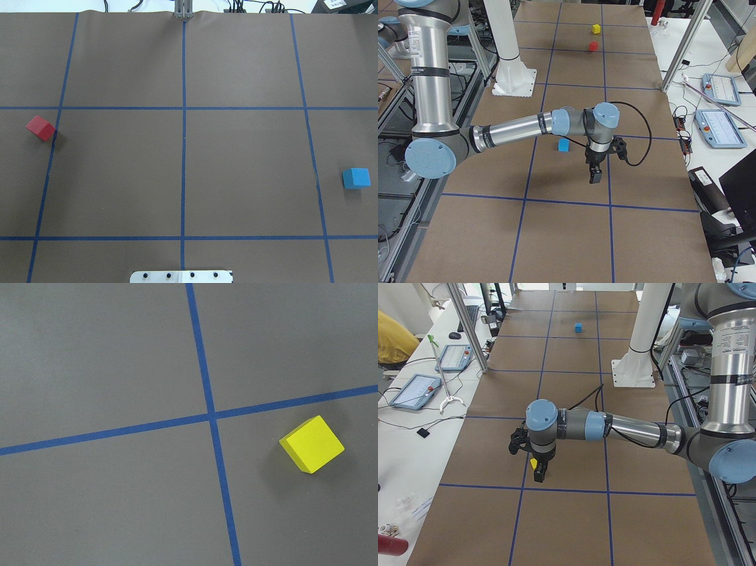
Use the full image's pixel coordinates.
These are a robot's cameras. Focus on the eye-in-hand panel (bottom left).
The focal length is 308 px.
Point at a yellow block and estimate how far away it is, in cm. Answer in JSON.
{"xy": [312, 444], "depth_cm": 37.2}
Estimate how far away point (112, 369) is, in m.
0.43
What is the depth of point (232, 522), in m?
0.42
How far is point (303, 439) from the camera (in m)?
0.37
